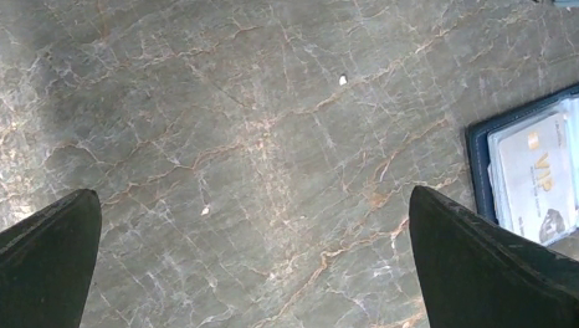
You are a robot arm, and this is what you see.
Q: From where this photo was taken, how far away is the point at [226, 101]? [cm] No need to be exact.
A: About 29 centimetres
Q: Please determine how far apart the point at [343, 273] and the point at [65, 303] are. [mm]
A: About 236 millimetres
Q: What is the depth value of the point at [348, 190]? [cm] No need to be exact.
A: About 33 centimetres
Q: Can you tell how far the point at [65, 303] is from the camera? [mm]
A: About 119 millimetres
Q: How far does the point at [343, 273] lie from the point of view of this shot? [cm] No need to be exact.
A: About 34 centimetres
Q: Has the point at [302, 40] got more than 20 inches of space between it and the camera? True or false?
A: False
